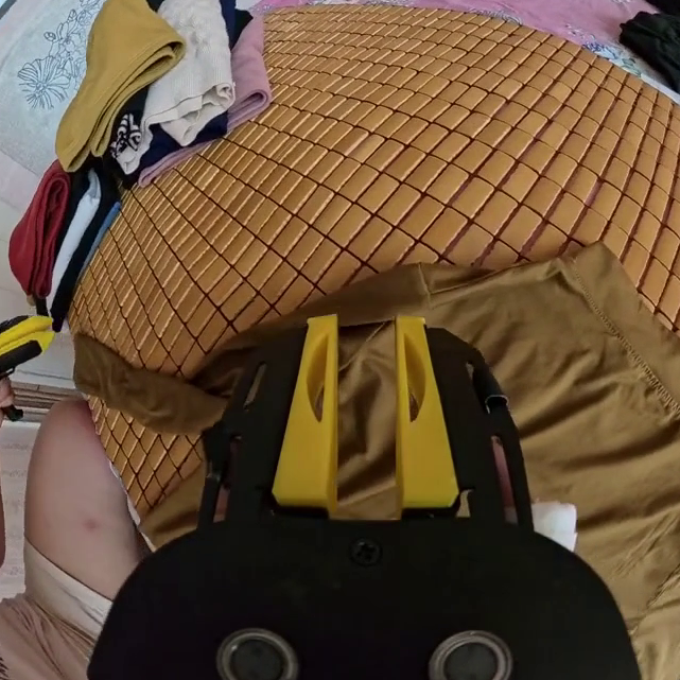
- How far off is pixel <178, 470> from whoever took this picture? [inches]
- 10.6 inches
- Range to pixel <576, 325>? [inches]
- 6.5 inches
- Say the depth of pixel <603, 478>. [inches]
- 5.8 inches
- Measure pixel <178, 470> to pixel <603, 478>, straight line. [inches]
- 14.7 inches
- Answer this for the image: pixel <155, 272> closer to the camera than pixel <349, 146>?
- no
